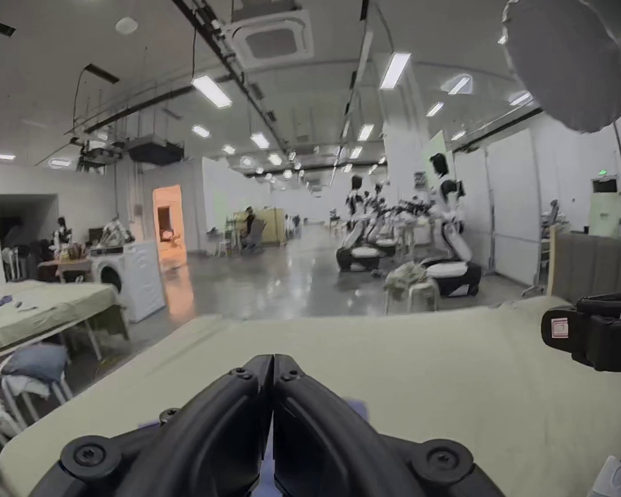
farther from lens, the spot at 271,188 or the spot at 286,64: the spot at 271,188
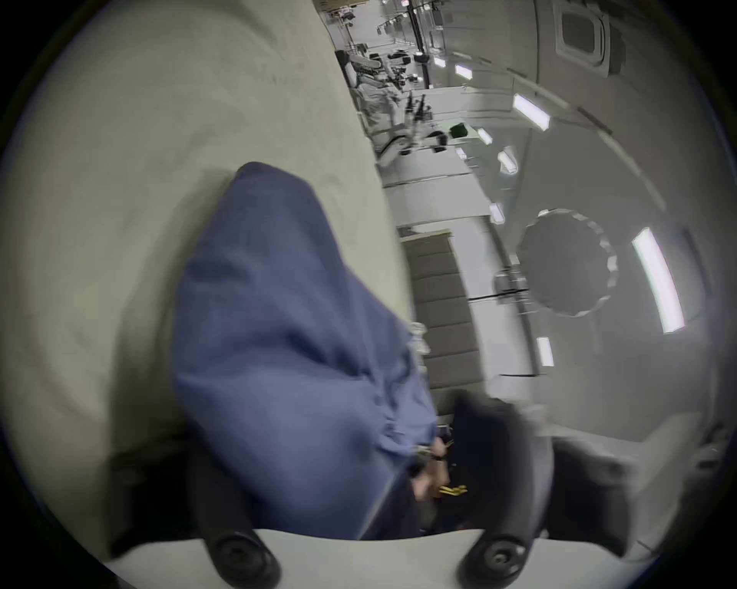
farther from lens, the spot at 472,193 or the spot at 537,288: the spot at 472,193
